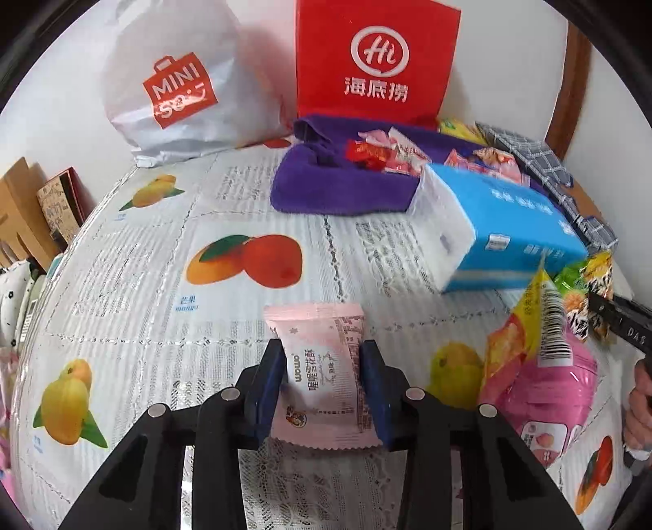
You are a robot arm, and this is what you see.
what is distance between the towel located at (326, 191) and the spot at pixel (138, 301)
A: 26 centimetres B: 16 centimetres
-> B
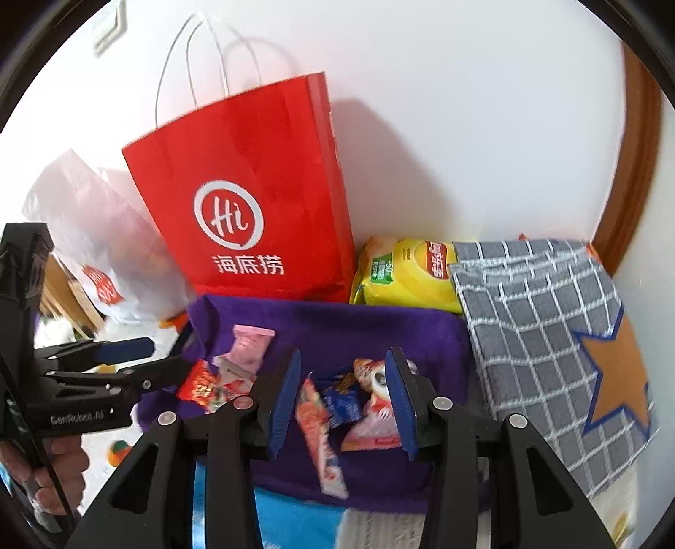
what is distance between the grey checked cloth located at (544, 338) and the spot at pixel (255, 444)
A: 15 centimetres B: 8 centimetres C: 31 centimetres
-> C
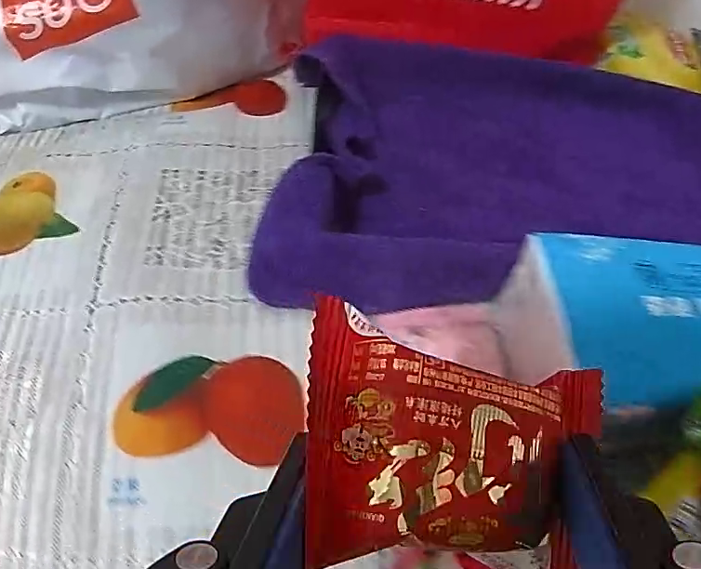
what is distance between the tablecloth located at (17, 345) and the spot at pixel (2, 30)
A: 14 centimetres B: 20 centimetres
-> B
